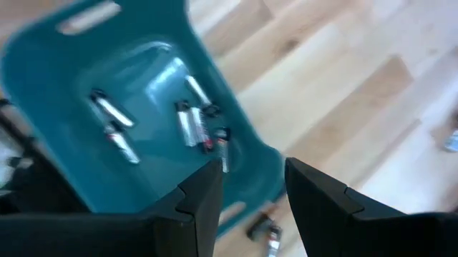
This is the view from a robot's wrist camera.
Does the black-and-copper battery at (202, 138) sit on the left-hand side of the gripper in this picture?
Yes.
If we only count the gripper's forward direction, how far is the black-and-copper battery at (202, 138) from the fingertips? Tell me briefly.
0.139 meters from the fingertips.
Left or right of the gripper: the teal plastic bin at (131, 57)? Tell me briefly.
Left, I think.
Approach-axis distance from fingertips to the teal plastic bin at (131, 57), please. Tell me briefly.
0.159 meters more.
